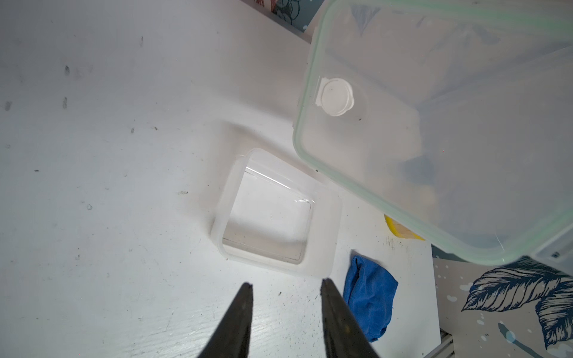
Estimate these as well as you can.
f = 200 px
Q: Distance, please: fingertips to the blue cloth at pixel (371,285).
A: Approximately 42.0 centimeters
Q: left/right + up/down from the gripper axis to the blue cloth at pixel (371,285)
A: Right by 18.7 centimeters, down by 30.3 centimeters
